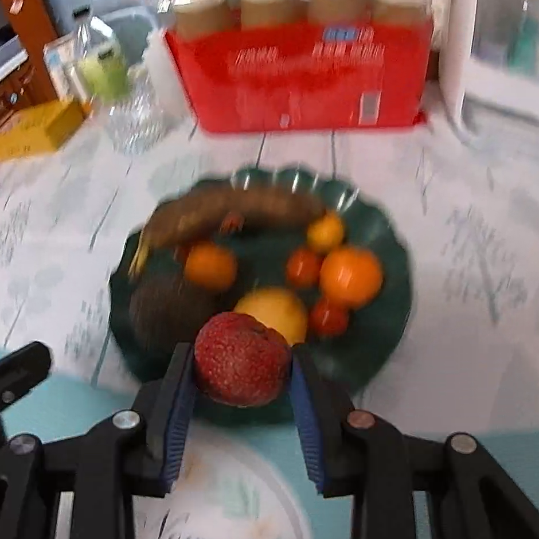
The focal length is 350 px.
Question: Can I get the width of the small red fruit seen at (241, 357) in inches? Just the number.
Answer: 1.2

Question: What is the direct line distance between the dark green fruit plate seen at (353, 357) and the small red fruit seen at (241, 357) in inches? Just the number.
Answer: 5.7

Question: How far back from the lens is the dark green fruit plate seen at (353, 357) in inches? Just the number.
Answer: 8.8

